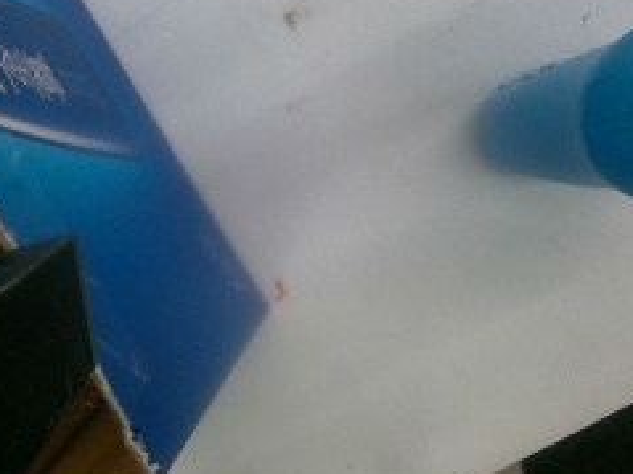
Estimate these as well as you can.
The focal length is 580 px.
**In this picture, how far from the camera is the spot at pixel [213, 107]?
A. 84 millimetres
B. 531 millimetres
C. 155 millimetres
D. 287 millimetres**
D. 287 millimetres

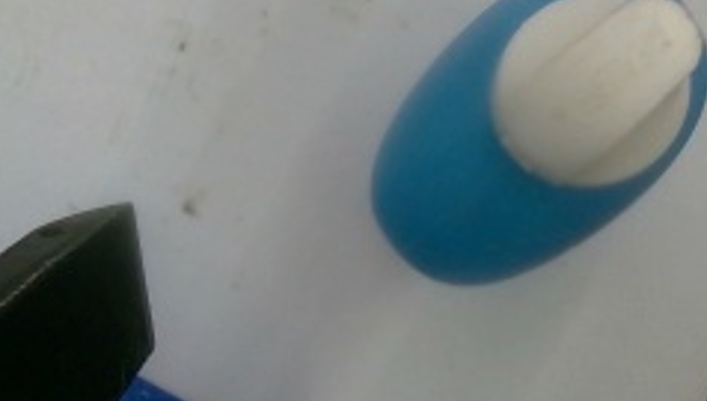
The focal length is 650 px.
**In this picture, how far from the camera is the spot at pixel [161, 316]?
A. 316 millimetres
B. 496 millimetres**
A. 316 millimetres

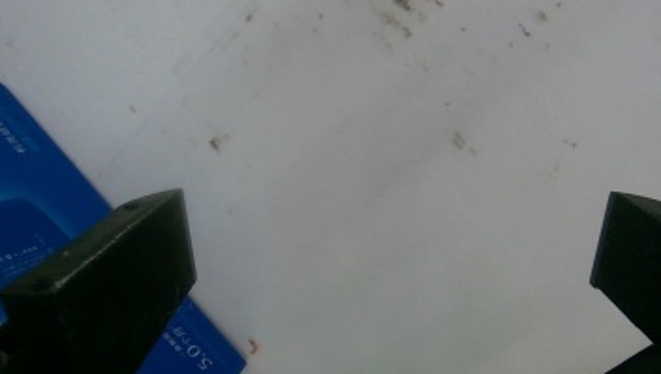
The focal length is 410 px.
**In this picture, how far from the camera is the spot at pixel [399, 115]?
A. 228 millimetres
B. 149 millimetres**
A. 228 millimetres

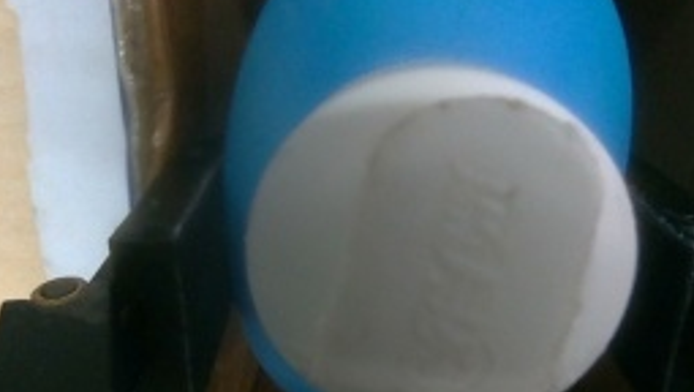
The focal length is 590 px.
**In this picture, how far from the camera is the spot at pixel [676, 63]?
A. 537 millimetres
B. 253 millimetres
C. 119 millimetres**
C. 119 millimetres

